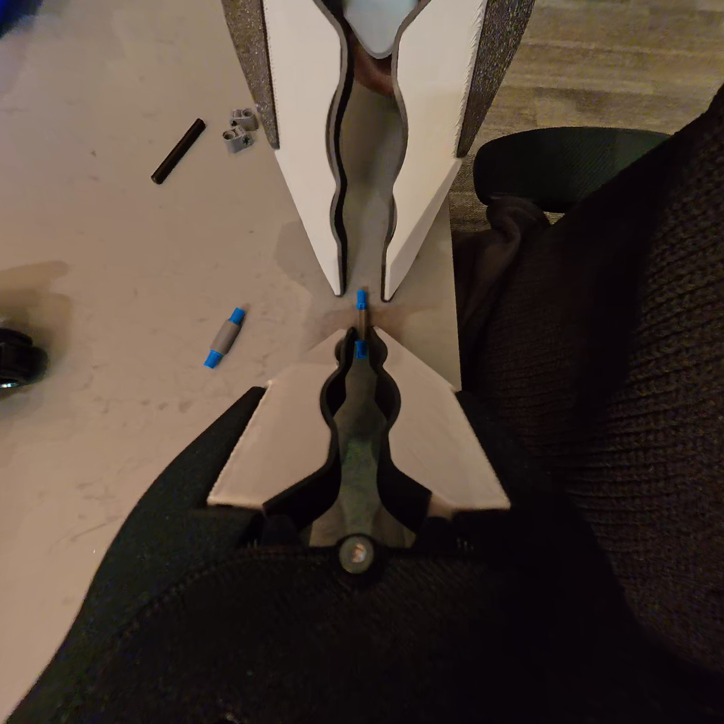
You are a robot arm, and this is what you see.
Input: Where along the depth axis is the pale table at (117,235), counting from the camera? Round it.
Output: It's 16 cm away.
Input: The surface at (527,393) or the surface at (710,536): which one is nearer the camera?
Output: Pretty sure it's the surface at (710,536).
Input: Which is at a greater distance from the camera, the black axle at (178,151) or the surface at (512,158)?
Output: The surface at (512,158), I'd say.
Input: For the surface at (284,98) and the surface at (163,434), which is farther from the camera?
Output: The surface at (163,434) is deeper.
Input: Compare the surface at (435,259) with the surface at (422,236): which one is closer to the camera?
Output: The closer one is the surface at (422,236).
